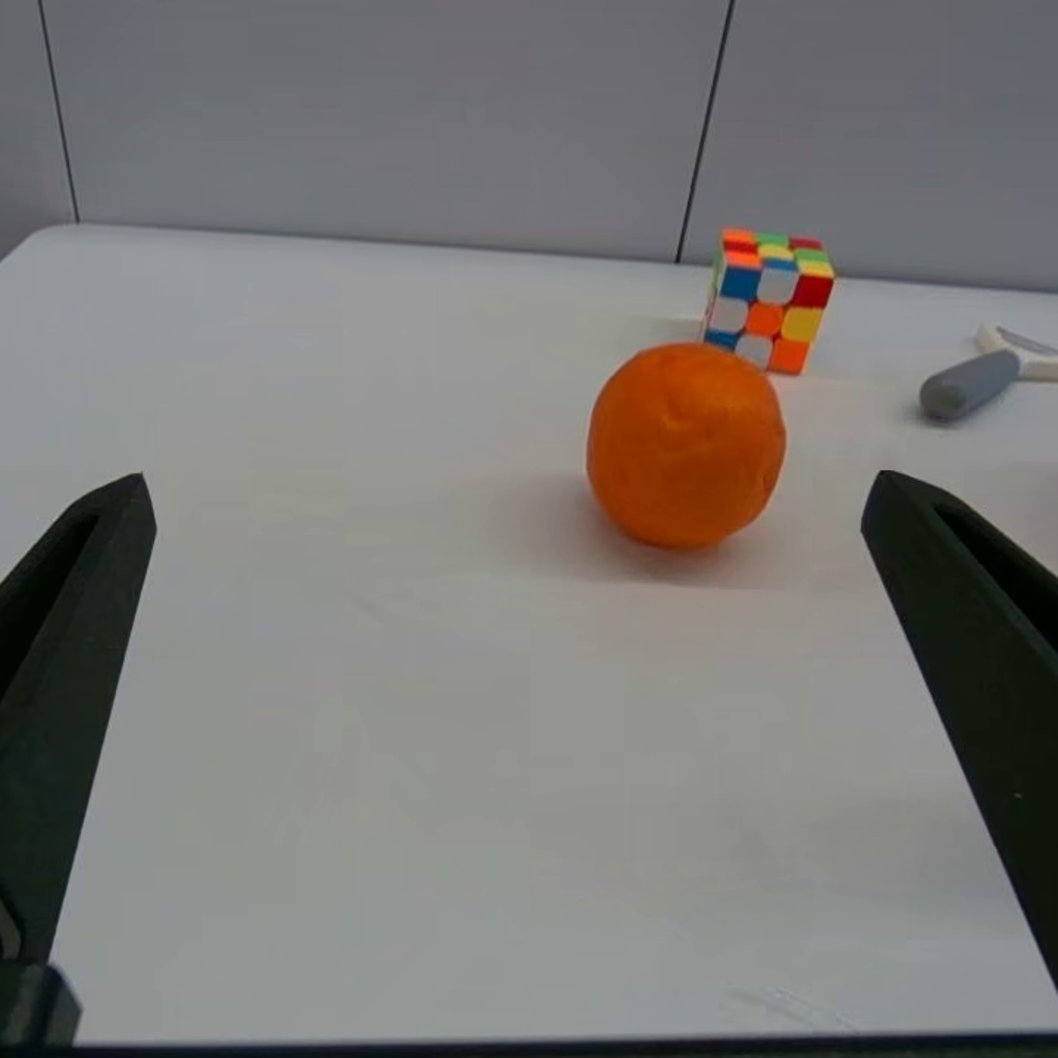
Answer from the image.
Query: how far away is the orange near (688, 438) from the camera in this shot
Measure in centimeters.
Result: 33.8
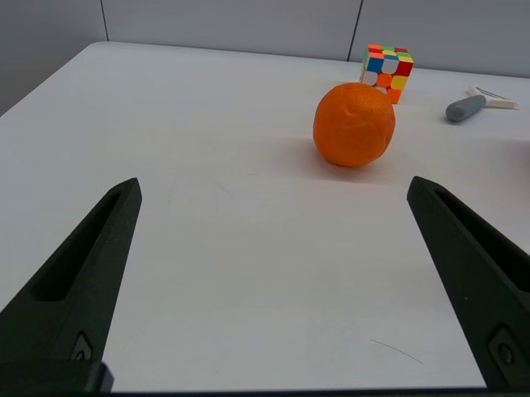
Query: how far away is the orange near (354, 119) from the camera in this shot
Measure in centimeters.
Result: 30.8
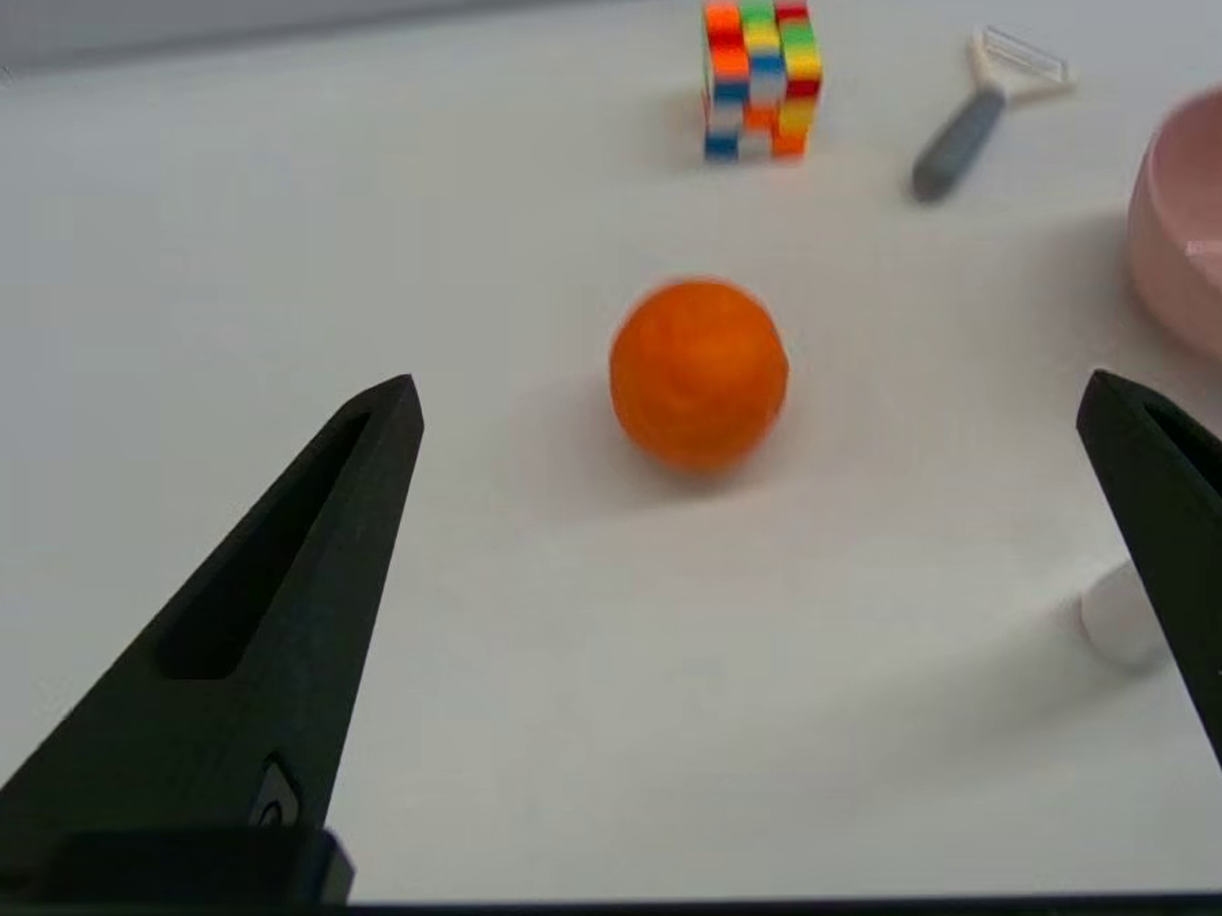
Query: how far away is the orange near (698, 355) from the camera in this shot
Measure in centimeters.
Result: 33.7
